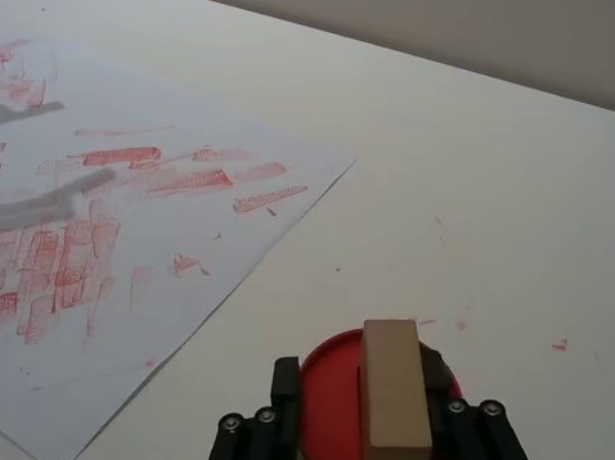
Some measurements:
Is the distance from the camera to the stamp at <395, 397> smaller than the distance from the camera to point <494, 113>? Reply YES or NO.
YES
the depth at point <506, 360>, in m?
about 0.208 m
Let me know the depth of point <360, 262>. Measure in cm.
about 24.9 cm
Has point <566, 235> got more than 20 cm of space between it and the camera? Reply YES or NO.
YES
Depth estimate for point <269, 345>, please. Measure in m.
about 0.214 m
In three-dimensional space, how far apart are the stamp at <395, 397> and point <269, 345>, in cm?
about 8.1 cm
